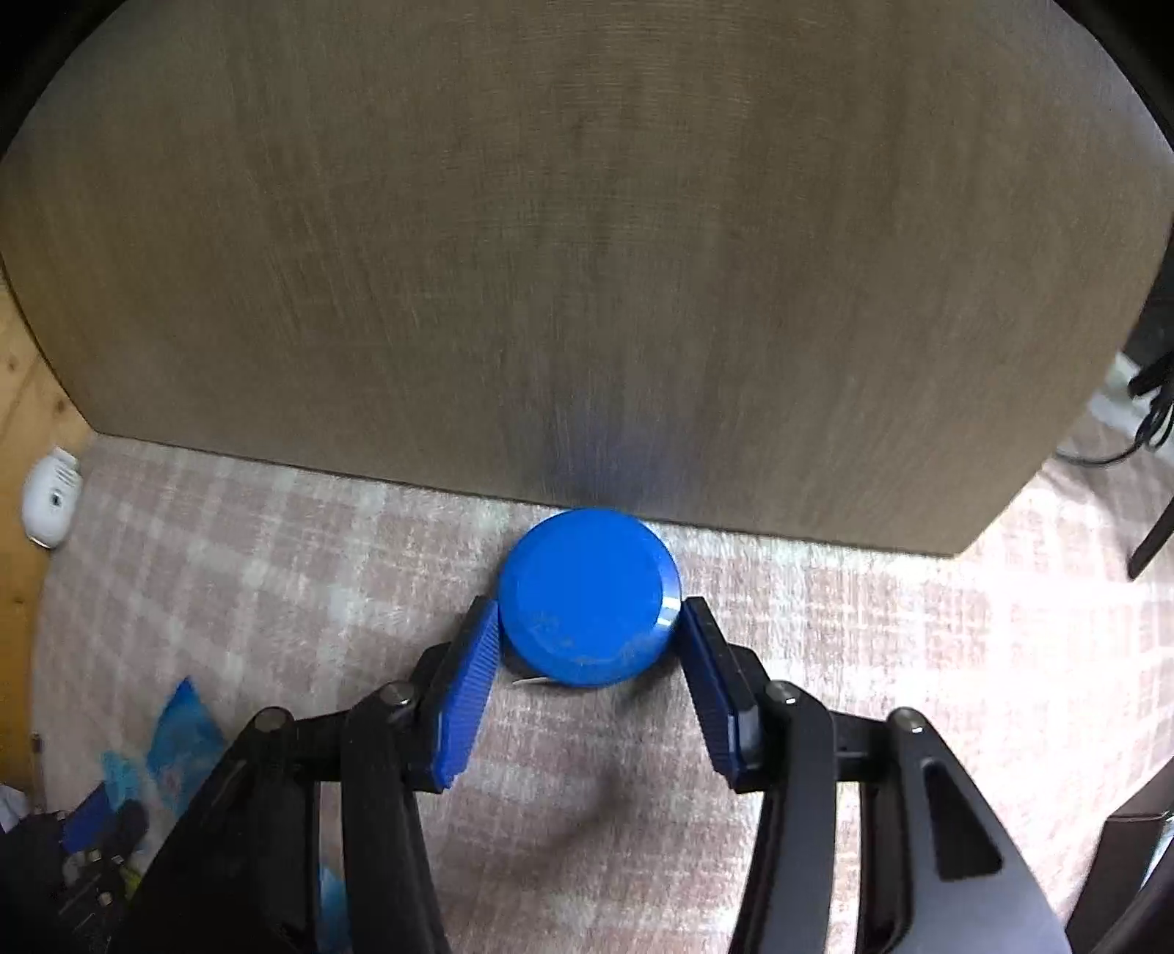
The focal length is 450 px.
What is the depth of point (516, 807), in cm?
10.0
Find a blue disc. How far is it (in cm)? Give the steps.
Position in the image: (588, 591)
Opposite edges: (498, 598), (680, 598)
Size in the image = 680 − 498 = 182 px
True size ≈ 4.6 cm
Depth = focal length × true size ÷ size in the image = 450 × 4.6 ÷ 182 = 11.4 cm
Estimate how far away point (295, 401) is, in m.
0.114
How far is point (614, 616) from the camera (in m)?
0.106
